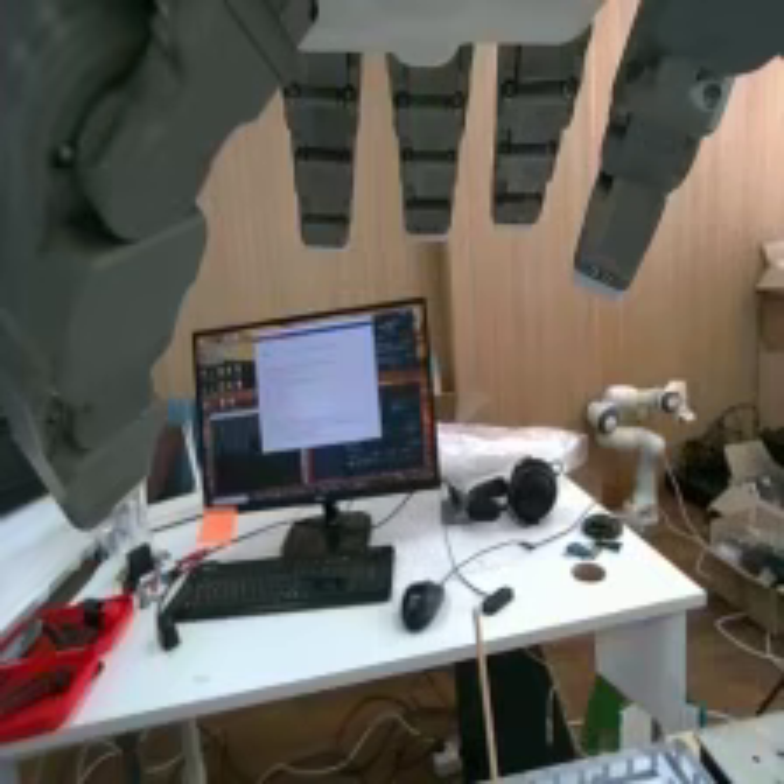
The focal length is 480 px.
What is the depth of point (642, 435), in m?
2.461
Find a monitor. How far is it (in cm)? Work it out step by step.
Location: (320, 411)
Endpoints: (199, 439), (433, 420)
Span in the image = sqrt((433 - 199)^2 + (439 - 420)^2) = 235 px
Real span ≈ 52.6 cm
Distance = focal length * real span / span in the image = 480 * 52.6 / 235 = 107.4 cm
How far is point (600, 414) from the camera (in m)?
2.430
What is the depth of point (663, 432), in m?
2.777
